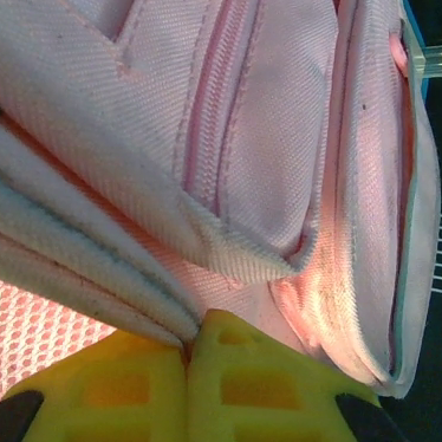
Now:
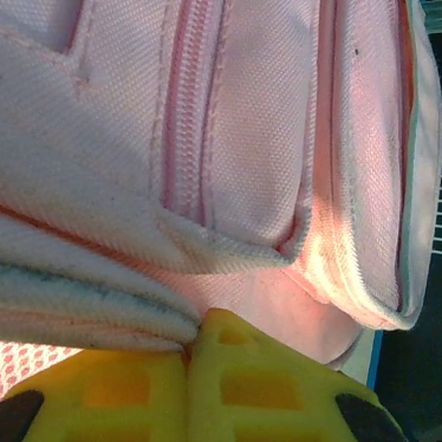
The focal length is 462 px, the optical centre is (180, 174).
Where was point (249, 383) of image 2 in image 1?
on the gripper
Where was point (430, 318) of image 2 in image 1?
[429, 357]
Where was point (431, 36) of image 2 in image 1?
[432, 79]
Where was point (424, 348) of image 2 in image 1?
[423, 387]
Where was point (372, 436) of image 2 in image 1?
on the gripper
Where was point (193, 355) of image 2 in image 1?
on the gripper
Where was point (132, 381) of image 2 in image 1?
on the gripper
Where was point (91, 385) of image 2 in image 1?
on the gripper
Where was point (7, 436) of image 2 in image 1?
on the gripper
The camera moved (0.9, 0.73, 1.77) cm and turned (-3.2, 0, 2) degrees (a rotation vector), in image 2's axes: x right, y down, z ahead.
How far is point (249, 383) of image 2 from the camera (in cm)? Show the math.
Same point in image 1: it moves with the camera, so can't triangulate
Depth ≈ 7.0 cm
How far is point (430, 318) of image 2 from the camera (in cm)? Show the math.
Same point in image 1: (429, 357)
Lens distortion: small
With the camera's turn undone = (429, 357) rotated by (3.2, 0, -2) degrees = (430, 319)
Disparity in y = 319 − 318 = 1 px, too small to triangulate
Depth ≈ 63.0 cm
